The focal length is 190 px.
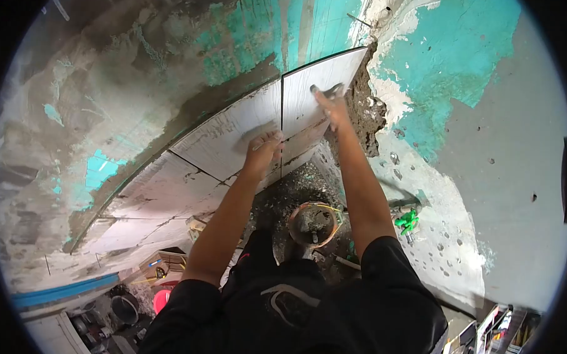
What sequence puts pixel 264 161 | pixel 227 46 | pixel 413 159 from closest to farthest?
pixel 227 46, pixel 264 161, pixel 413 159

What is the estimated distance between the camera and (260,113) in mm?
414

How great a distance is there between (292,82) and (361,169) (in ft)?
0.750

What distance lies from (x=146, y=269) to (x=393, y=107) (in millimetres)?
1553

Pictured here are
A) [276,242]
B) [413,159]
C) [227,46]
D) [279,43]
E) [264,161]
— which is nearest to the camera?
[227,46]

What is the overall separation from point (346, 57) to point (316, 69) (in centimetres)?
9.1

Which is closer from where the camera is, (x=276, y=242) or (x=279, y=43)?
(x=279, y=43)

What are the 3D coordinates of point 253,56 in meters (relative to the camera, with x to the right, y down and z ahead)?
(-0.047, -0.191, 0.260)

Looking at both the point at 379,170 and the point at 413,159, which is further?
the point at 379,170

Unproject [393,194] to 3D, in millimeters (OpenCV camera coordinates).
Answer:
(427, 66, 658)

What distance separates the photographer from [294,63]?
332mm

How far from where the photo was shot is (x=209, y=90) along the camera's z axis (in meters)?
0.271

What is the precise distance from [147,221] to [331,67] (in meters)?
0.694

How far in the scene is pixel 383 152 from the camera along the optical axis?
0.584 meters

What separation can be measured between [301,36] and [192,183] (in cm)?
45.3

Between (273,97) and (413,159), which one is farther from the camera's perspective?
(413,159)

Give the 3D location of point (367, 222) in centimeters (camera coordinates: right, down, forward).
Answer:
(16.1, 8.6, 33.8)

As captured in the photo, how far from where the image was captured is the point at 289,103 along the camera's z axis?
0.446m

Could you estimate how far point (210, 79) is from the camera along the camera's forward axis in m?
0.249

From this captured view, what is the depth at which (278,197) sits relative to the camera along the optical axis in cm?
135.6

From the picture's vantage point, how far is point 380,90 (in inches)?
16.85

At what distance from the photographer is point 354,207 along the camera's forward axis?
0.363 meters

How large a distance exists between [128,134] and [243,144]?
0.311 meters
